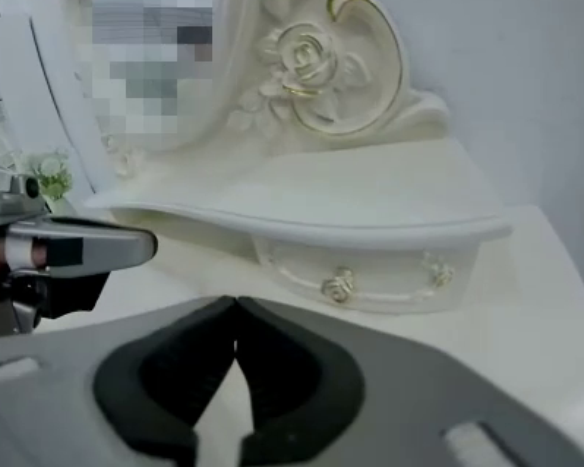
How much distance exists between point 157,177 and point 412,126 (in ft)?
1.437

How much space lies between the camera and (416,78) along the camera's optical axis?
0.183 metres

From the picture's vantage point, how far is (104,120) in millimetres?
359

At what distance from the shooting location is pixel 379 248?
0.114 m

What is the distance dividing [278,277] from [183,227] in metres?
0.241

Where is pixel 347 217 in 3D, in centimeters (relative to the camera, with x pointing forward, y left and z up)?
(12.6, -3.1, 0.8)

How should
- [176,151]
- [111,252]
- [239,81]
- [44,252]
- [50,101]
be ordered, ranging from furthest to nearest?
[50,101], [176,151], [239,81], [111,252], [44,252]

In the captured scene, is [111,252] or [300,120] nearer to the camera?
[111,252]

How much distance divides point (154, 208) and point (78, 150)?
0.984 meters

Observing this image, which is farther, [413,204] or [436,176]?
[436,176]

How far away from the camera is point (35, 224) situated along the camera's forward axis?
0.087 m

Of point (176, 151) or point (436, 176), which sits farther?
point (176, 151)

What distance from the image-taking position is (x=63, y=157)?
1.124ft

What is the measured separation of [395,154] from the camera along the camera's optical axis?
0.608ft

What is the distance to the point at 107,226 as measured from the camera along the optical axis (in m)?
0.128

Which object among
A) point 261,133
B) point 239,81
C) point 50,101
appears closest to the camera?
point 239,81

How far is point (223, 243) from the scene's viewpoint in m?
0.301

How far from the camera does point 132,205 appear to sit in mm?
277

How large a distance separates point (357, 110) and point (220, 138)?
0.621ft

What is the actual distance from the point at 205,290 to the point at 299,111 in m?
0.221

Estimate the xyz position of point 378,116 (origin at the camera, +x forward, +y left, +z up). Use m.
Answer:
(0.191, -0.086, 0.105)

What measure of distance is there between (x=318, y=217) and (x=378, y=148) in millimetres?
123

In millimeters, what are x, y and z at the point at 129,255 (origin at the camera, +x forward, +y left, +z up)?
(128, 109, -20)
